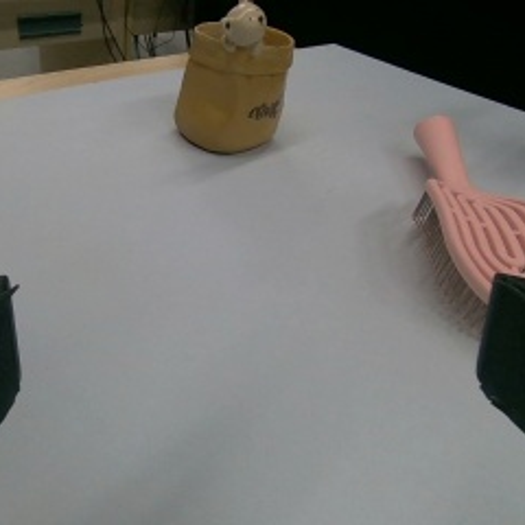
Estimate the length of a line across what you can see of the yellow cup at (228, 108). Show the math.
Physical span ≈ 7.2 cm
Edge pixels: (220, 153), (240, 49)
Span in the image = √((240 − 220)² + (153 − 49)²) = 106 px
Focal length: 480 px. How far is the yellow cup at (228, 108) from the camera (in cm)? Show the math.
Depth = focal length × physical span ÷ span in the image = 480 × 7.2 ÷ 106 = 32.6 cm
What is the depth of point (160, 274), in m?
0.24
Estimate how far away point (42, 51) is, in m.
2.02
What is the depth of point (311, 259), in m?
0.27
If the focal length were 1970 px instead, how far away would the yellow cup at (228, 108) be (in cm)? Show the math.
Depth = focal length × physical span ÷ span in the image = 1970 × 7.2 ÷ 106 = 133.8 cm
